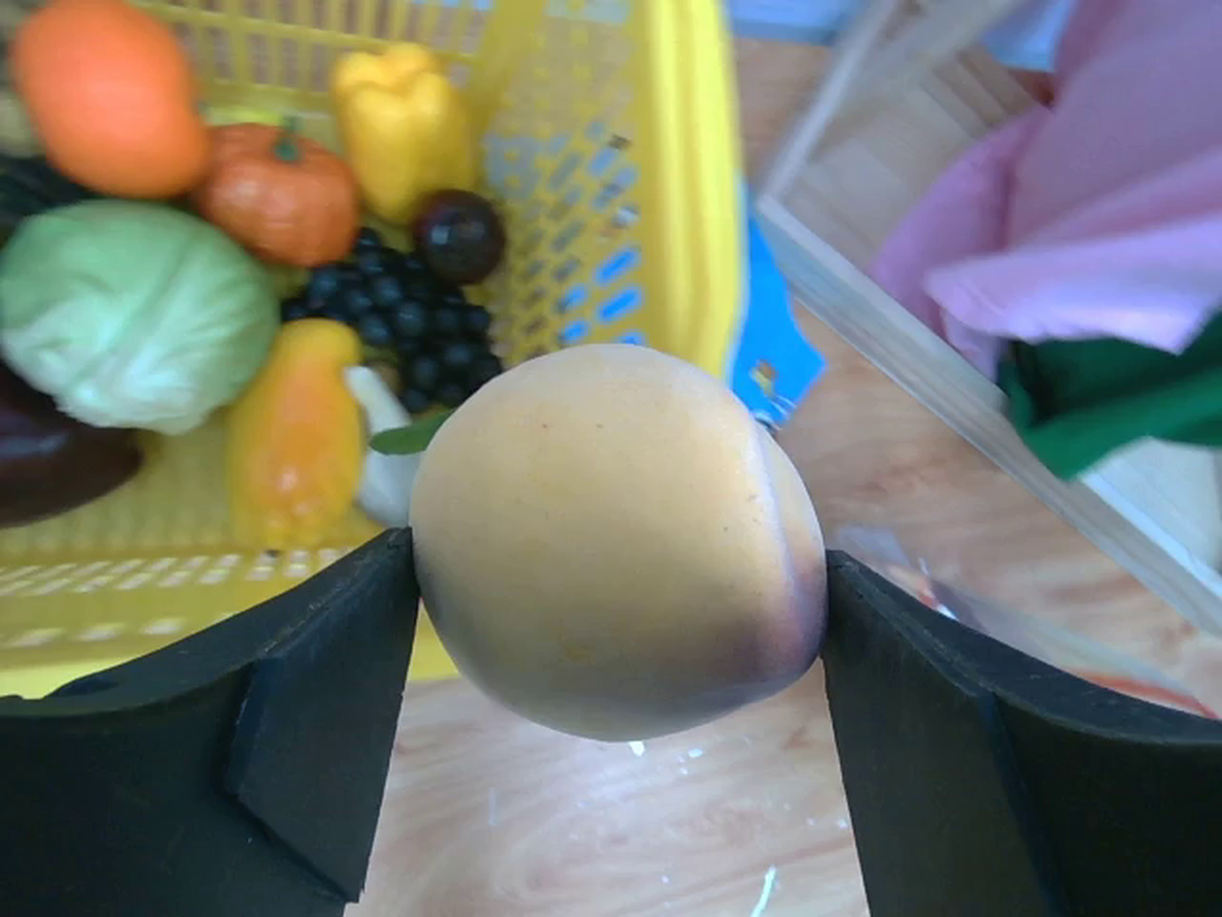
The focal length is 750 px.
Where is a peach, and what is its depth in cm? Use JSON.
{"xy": [615, 541], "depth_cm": 11.9}
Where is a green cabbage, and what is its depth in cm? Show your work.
Location: (134, 318)
Endpoints: (140, 203), (140, 428)
Apparent size = 428 - 203 = 225 px
Physical size ≈ 9.3 cm
Distance from the camera = focal length × physical size / apparent size = 750 × 9.3 / 225 = 31.0 cm
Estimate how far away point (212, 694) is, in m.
0.073
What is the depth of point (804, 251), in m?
0.485
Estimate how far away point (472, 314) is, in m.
0.412
